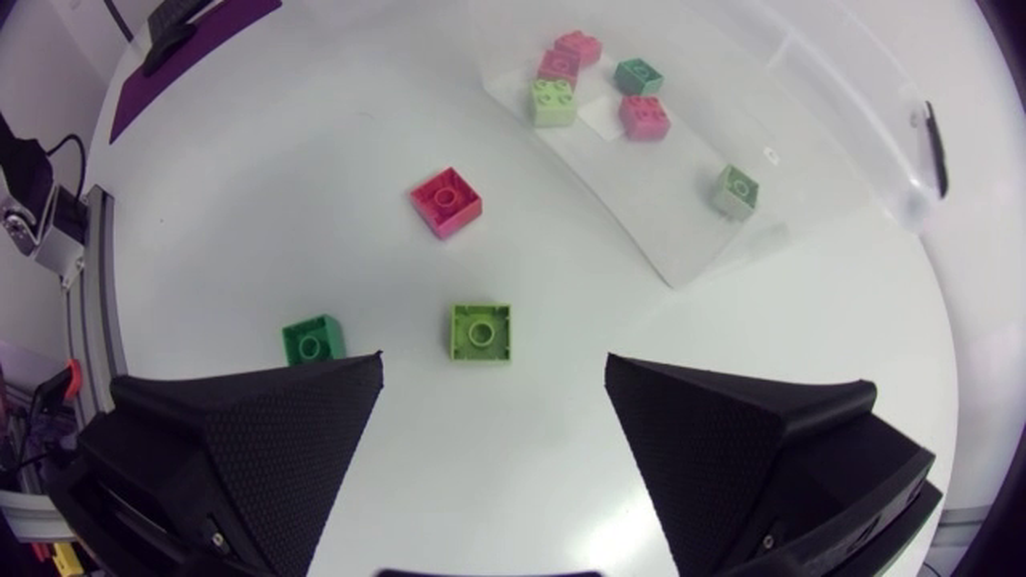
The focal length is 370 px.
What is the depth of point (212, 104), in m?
0.283
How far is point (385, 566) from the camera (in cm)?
15.8
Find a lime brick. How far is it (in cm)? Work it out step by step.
Location: (480, 332)
Edges: (449, 332), (508, 332)
Size in the image = 508 - 449 = 59 px
Real size ≈ 3.2 cm
Depth = focal length × real size / size in the image = 370 × 3.2 / 59 = 20.1 cm
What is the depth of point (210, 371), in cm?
19.3
